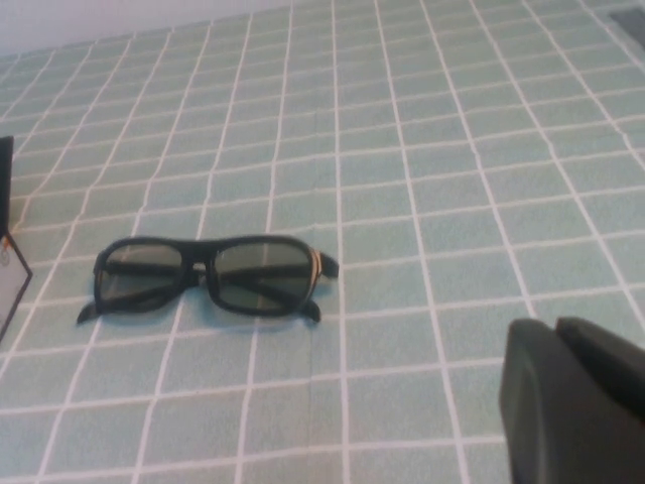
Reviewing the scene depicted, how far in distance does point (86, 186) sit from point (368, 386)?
31.7cm

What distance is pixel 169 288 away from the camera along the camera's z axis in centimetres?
37.2

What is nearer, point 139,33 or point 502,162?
point 502,162

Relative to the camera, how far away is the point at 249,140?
51.4cm

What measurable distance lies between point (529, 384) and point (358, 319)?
0.778ft

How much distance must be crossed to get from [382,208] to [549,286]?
12.3 centimetres

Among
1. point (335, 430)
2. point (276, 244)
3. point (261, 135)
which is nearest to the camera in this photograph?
point (335, 430)

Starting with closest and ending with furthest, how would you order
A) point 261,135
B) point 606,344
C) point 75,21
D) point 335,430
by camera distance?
point 606,344 → point 335,430 → point 261,135 → point 75,21

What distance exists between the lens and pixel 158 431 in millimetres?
301

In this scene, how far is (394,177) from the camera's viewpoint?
0.44 m

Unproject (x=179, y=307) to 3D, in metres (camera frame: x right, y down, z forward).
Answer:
(-0.084, 0.031, 0.367)

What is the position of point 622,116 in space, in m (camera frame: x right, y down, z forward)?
(0.221, -0.101, 0.452)

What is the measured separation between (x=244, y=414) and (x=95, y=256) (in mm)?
187

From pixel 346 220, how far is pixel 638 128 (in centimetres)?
22.0

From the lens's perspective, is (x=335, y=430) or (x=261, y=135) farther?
(x=261, y=135)

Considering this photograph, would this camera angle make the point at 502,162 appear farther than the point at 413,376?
Yes

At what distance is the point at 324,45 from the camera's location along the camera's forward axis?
648 mm

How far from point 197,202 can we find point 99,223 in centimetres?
7.3

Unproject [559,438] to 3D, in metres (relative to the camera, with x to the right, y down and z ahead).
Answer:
(0.030, 0.023, 0.076)

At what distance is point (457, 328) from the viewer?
32.2 centimetres

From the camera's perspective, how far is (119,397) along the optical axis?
1.054 ft

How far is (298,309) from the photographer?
0.34 metres

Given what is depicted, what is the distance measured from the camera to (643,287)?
0.33 metres
